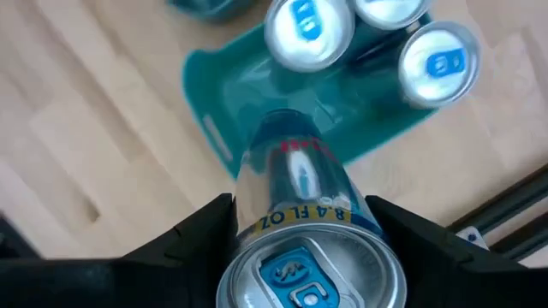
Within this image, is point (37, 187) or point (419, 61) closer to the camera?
point (419, 61)

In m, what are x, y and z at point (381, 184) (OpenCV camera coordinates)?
(0.125, 0.033, 0.325)

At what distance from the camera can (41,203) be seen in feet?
1.04

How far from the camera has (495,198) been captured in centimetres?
32.9

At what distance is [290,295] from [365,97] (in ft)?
0.84

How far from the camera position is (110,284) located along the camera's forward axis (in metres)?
0.04

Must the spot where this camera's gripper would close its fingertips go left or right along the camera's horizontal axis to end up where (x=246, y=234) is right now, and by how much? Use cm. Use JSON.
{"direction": "left", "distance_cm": 1.8}

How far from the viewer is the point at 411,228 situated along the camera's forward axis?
7.5cm

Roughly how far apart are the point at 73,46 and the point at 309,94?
25.7 centimetres

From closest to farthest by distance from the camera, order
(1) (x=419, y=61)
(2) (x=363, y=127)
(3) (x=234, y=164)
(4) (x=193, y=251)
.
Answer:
(4) (x=193, y=251) → (1) (x=419, y=61) → (3) (x=234, y=164) → (2) (x=363, y=127)

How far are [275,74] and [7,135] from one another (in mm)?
303

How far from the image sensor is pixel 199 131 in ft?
1.02

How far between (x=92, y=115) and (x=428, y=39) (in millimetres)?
326

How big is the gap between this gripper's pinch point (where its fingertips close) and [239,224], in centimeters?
3.9

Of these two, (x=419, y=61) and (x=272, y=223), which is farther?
(x=419, y=61)

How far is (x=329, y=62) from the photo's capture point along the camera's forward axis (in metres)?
0.17

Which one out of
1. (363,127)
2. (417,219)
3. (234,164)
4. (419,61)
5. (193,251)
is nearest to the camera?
(193,251)

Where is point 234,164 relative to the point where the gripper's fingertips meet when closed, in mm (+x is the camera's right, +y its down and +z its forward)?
(-48, -10, 147)

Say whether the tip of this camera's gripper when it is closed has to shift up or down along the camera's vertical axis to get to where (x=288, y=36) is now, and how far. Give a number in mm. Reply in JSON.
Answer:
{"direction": "up", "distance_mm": 92}

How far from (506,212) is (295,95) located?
0.913 ft

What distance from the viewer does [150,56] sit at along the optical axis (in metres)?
0.30

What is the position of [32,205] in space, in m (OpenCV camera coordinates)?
(-0.279, 0.058, 0.317)

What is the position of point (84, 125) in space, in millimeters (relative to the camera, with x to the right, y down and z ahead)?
(-211, -34, 305)

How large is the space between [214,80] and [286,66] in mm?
127

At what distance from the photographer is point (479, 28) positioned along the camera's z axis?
0.985 feet

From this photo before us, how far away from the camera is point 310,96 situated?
304 mm

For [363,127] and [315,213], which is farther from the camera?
[363,127]
